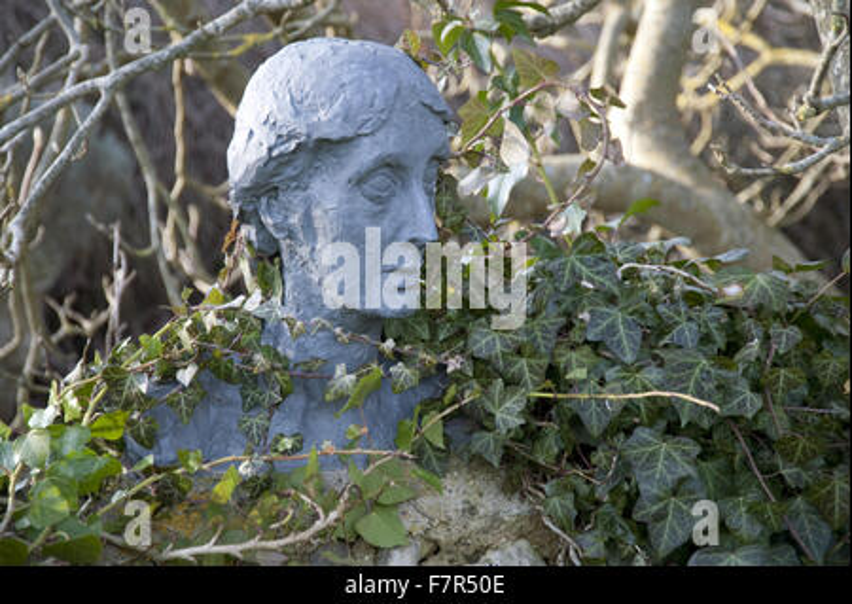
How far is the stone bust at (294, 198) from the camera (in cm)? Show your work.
Opposite edges: (370, 40), (234, 455)
True size ≈ 33.8 cm
Size in pixels = √((370 - 234)² + (455 - 40)²) = 437 px
Focal length ≈ 2320 px
Depth = focal length × true size / size in pixels = 2320 × 33.8 / 437 = 179.4 cm
